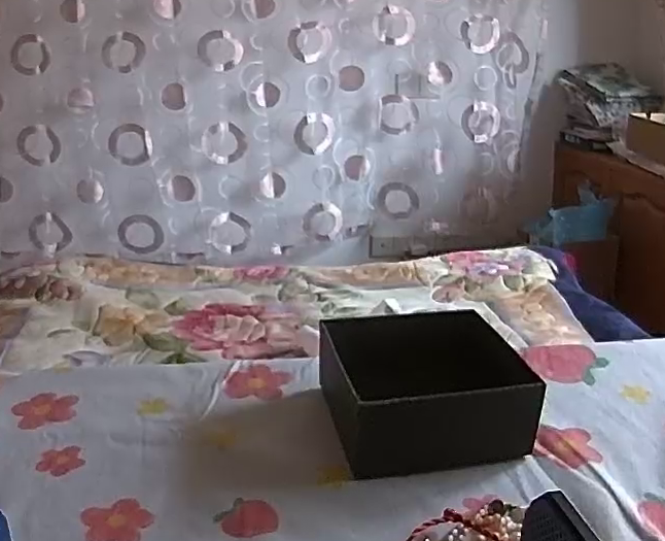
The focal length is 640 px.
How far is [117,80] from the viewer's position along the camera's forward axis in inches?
78.81

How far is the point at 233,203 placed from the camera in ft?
7.27

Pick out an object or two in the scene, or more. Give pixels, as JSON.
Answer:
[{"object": "open black box", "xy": [427, 391]}]

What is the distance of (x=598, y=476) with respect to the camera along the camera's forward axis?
38.0 cm

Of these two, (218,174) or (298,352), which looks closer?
(298,352)

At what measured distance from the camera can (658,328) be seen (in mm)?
1830

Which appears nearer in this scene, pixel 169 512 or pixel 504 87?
pixel 169 512

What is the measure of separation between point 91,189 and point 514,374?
1.96 metres

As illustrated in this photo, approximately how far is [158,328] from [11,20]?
138.6 centimetres

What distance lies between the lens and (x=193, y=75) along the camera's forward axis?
2.05m

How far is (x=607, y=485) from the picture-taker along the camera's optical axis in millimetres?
371

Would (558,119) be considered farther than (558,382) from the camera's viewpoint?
Yes

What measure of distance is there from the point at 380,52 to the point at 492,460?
1.96 m

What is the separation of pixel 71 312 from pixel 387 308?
0.64 meters

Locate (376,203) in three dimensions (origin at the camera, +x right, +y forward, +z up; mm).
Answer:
(162, 2318, 246)

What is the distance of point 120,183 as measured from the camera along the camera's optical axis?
2.11 metres

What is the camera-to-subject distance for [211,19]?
2006 millimetres

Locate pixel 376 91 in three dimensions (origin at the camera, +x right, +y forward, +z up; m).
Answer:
(0.162, 2.188, 0.635)
